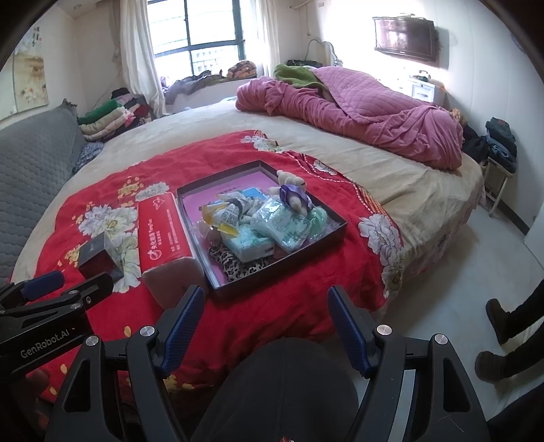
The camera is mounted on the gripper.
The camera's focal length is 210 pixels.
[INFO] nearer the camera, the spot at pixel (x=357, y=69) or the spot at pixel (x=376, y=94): the spot at pixel (x=376, y=94)
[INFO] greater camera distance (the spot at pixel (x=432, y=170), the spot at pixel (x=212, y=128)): the spot at pixel (x=212, y=128)
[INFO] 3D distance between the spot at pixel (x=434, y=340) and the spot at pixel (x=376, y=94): 97.7cm
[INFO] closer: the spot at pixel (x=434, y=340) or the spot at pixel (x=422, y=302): the spot at pixel (x=434, y=340)
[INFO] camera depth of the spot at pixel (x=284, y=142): 71.9cm
